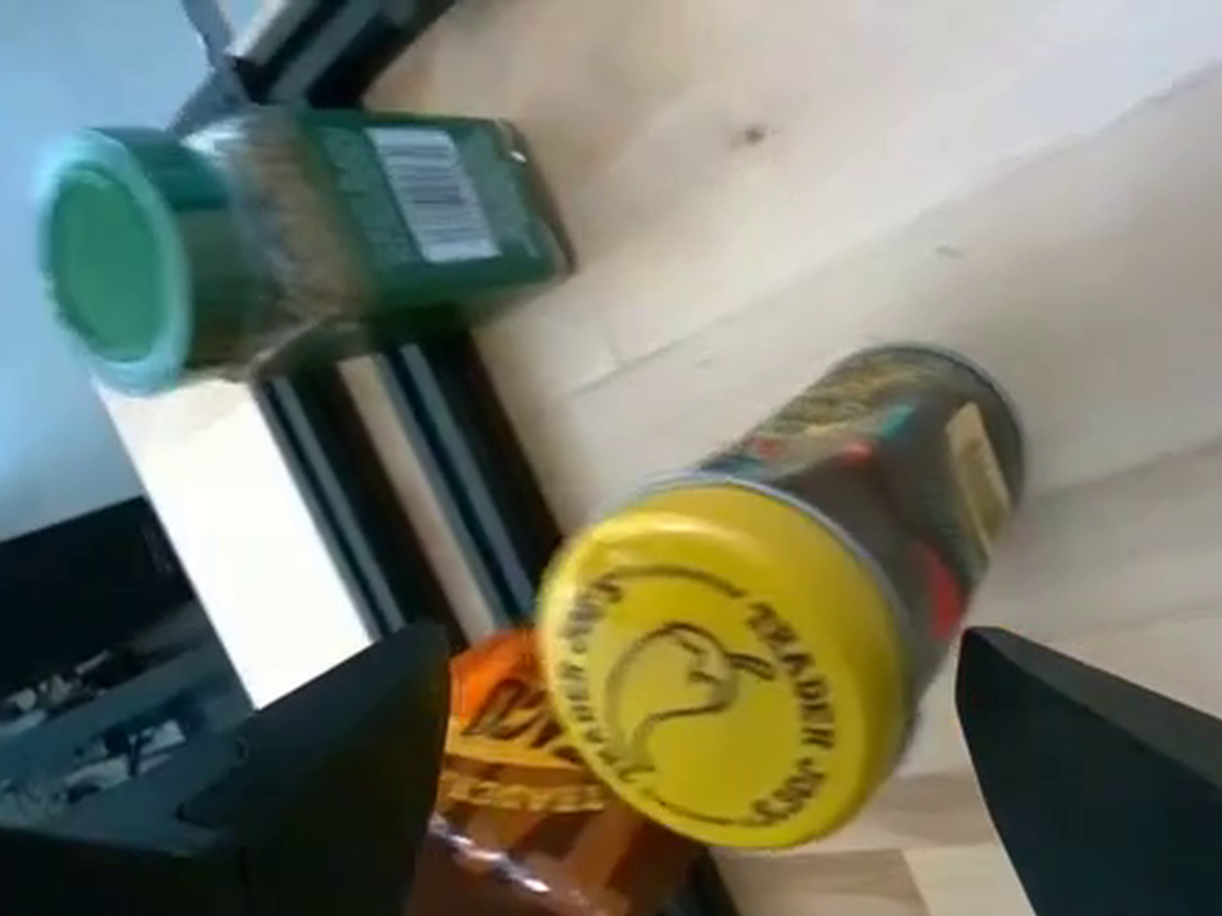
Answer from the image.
1. Which direction on screen, down or up, brings the green-lidded jar at x=274, y=229 to the yellow-lidded jar at x=739, y=647?
down
2. To put the green-lidded jar at x=274, y=229 where the yellow-lidded jar at x=739, y=647 is, should it go right or left in the photo?
right
3. Would carrying the yellow-lidded jar at x=739, y=647 to the green-lidded jar at x=274, y=229 move it farther from the camera or closer to the camera?
farther
4. With an aperture of 9.3 centimetres, is the gripper too narrow for the green-lidded jar at x=274, y=229?
nope
